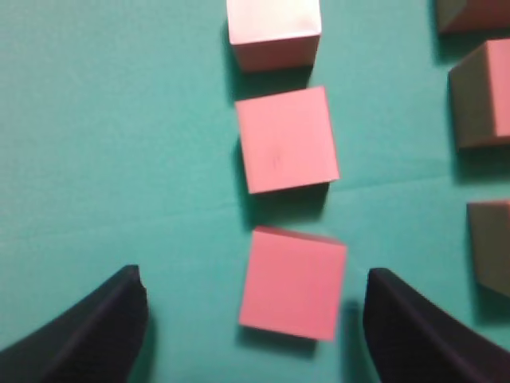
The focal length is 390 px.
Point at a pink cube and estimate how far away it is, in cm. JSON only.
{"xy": [292, 289], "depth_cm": 12.4}
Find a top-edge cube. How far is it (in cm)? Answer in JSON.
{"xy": [457, 15], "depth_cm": 13.8}
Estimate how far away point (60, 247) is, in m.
0.159
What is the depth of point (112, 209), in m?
0.158
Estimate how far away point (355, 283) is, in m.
0.151
